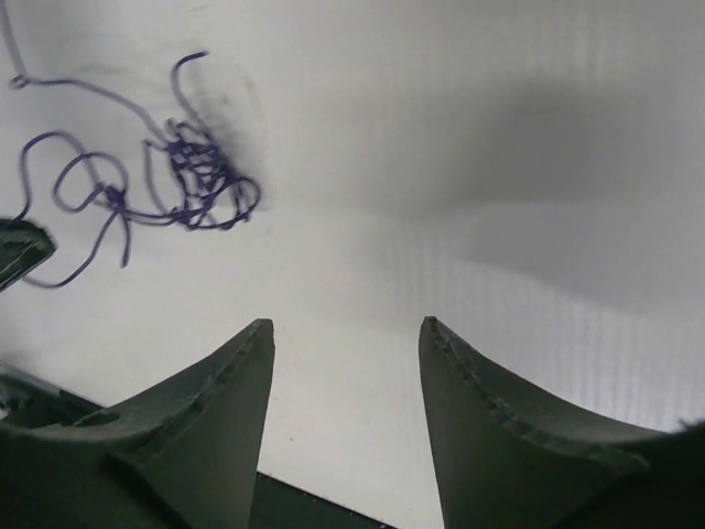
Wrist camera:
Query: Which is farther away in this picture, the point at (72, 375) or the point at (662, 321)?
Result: the point at (72, 375)
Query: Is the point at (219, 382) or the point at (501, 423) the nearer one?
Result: the point at (501, 423)
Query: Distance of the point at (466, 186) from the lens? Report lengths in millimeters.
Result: 167 mm
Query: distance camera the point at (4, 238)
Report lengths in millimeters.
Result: 187 mm
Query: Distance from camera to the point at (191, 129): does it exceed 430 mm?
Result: no
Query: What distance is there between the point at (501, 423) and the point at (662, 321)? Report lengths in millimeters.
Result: 112 mm
